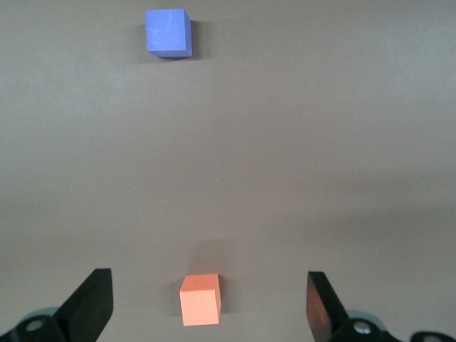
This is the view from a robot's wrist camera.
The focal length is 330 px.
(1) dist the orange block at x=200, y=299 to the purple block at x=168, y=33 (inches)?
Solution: 16.9
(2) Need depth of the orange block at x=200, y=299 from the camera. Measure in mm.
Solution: 551
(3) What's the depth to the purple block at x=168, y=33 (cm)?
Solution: 49.4
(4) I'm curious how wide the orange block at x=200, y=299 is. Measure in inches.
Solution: 2.7
